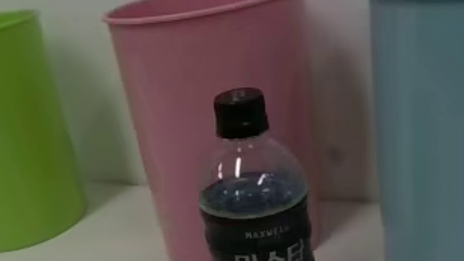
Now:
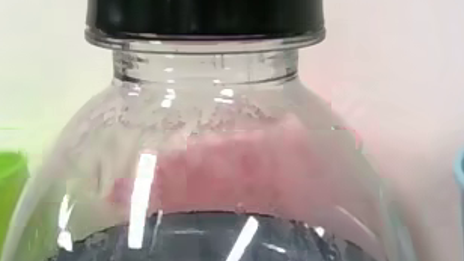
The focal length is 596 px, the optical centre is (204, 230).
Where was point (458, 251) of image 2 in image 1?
hidden
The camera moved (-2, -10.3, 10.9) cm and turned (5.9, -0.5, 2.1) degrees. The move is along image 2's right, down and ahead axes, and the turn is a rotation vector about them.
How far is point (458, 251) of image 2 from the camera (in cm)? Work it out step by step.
Same point in image 1: hidden, so can't triangulate
Depth ≈ 42.3 cm
